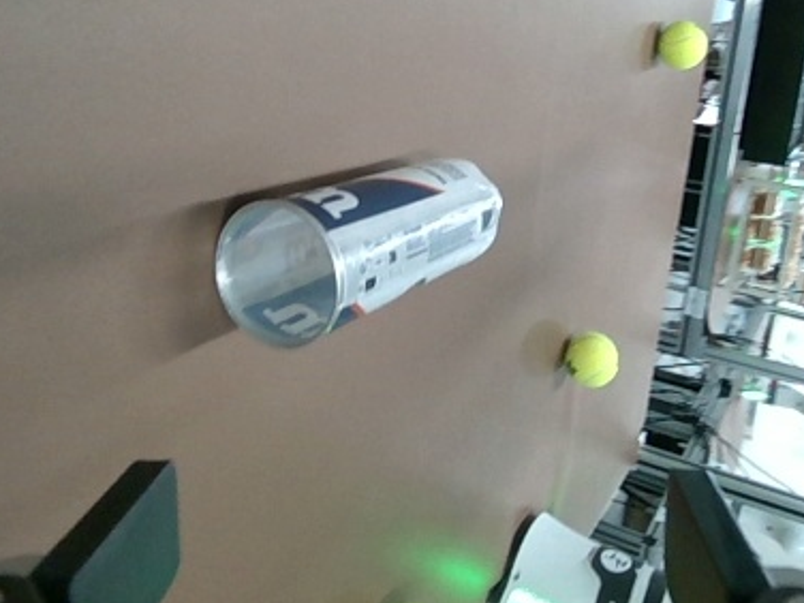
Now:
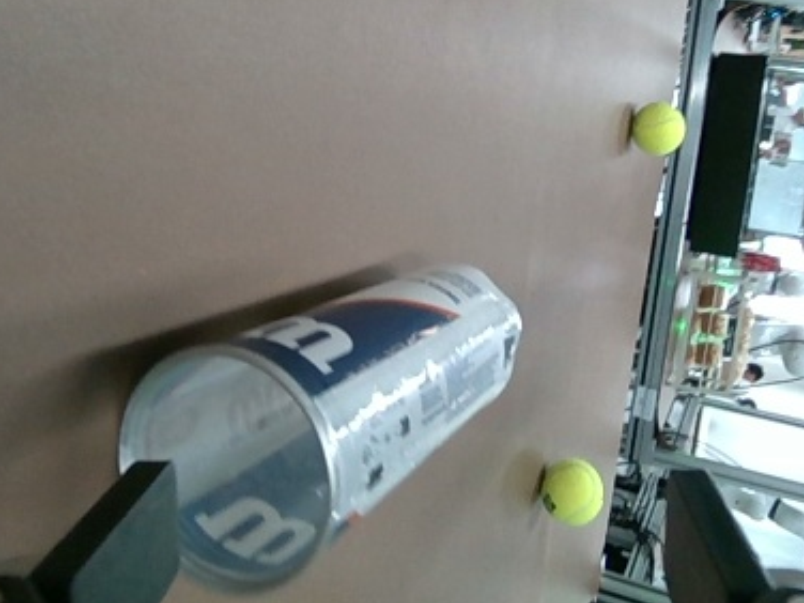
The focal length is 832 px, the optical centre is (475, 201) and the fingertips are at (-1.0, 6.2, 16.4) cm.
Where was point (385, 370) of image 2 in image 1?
[379, 221]
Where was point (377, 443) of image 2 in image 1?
[371, 263]
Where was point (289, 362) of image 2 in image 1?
[316, 212]
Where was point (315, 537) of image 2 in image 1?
[329, 319]
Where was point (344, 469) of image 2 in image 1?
[347, 276]
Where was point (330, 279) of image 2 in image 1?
[357, 166]
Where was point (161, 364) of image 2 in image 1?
[240, 210]
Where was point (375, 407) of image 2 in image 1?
[370, 242]
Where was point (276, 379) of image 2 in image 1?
[307, 221]
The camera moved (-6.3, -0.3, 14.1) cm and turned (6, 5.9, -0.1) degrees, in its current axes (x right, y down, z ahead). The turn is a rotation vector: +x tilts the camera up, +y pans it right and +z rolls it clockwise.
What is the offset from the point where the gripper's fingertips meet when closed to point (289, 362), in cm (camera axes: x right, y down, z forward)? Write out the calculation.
Match in image 1: (316, 212)
Lens distortion: small
Without the rotation = (316, 212) rotated by (-6, -5.9, 0.1) degrees = (223, 301)
Shift in x = 223 - 289 = -66 px
Pixels from centre = 223 - 475 = -252 px
Depth = (focal length · move right - pixels from centre · move ahead) / shift = (832 · (-6.3) - (-252) · 14.1) / (-66) = (-5241.6 - (-3553.2)) / (-66) = -1688.4 / (-66) = 25.6 cm
Right of the camera = (x - centre x) · depth / focal length = (289 - 475) · 25.6 / 832 = -5.7 cm
Down from the camera = (y - centre y) · depth / focal length = (362 - 201) · 25.6 / 832 = 5.0 cm
From the fingertips = (right, down, depth) - fingertips = (-5.7, 5.0, 25.6) - (-1.0, 6.2, 16.4) = (-4.7, -1.2, 9.2) cm
Between the fingers? no
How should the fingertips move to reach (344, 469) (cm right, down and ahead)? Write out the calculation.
Match in image 1: (347, 276)
Lens distortion: small
Without the rotation = (347, 276) rotated by (-6, -5.9, 0.1) degrees = (255, 367)
Shift in y = 367 - 469 = -102 px
Pixels from centre = 367 - 201 = 166 px
Depth = (focal length · move down - pixels from centre · move ahead) / shift = (832 · (-0.3) - 166 · 14.1) / (-102) = (-249.6 - 2340.6) / (-102) = -2590.2 / (-102) = 25.4 cm
Right of the camera = (x - centre x) · depth / focal length = (344 - 475) · 25.4 / 832 = -4.0 cm
Down from the camera = (y - centre y) · depth / focal length = (469 - 201) · 25.4 / 832 = 8.2 cm
From the fingertips = (right, down, depth) - fingertips = (-4.0, 8.2, 25.4) - (-1.0, 6.2, 16.4) = (-3.0, 2.0, 9.0) cm
Between the fingers? no
